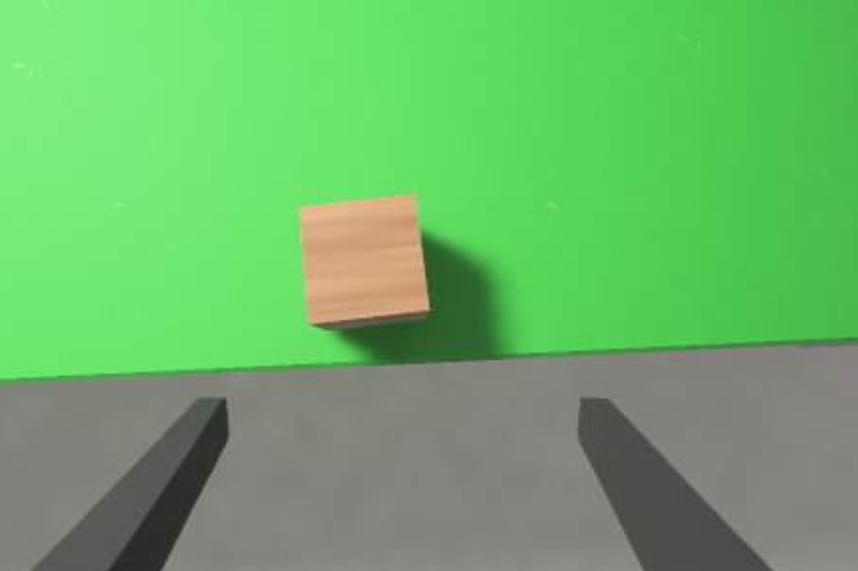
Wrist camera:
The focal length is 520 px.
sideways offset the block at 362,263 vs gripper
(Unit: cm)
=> 1.3 cm to the left
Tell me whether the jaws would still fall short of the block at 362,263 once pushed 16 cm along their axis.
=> no
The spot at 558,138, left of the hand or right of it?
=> right
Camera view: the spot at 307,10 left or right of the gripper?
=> left
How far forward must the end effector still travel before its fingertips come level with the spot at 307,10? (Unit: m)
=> 0.155 m
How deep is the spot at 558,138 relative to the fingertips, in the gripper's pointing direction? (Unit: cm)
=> 12.7 cm
